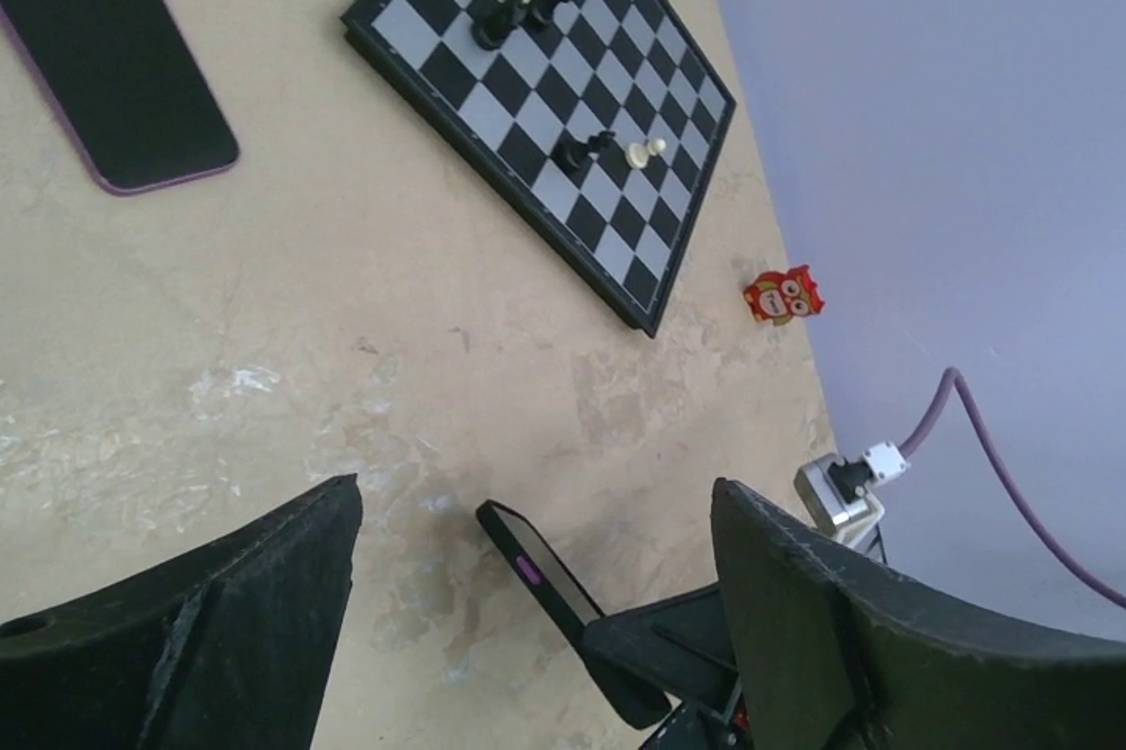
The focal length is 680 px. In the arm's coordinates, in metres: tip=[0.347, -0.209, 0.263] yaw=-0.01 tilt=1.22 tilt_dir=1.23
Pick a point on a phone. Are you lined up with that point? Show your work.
Phone: at (105, 54)
Where the gripper would land if lowered vertically: (211, 523)
Gap right in the picture ≈ -0.080 m
Gap up in the picture ≈ 0.214 m
Picture right, in the arm's axes = (cos(yaw), sin(yaw)) = (cos(-0.01), sin(-0.01)) = (1.000, -0.010)
Picture up, in the arm's axes = (-sin(yaw), cos(yaw)) = (0.010, 1.000)
Move = gap right * picture right + gap up * picture up = -0.080 * (1.000, -0.010) + 0.214 * (0.010, 1.000) = (-0.078, 0.215) m
Target = tip + move = (0.347, -0.209) + (-0.078, 0.215) = (0.269, 0.006) m
Length of the move = sqrt((-0.078)^2 + 0.215^2) = 0.229 m
Lined up (within 0.02 m)? 0.229 >= 0.02, so no
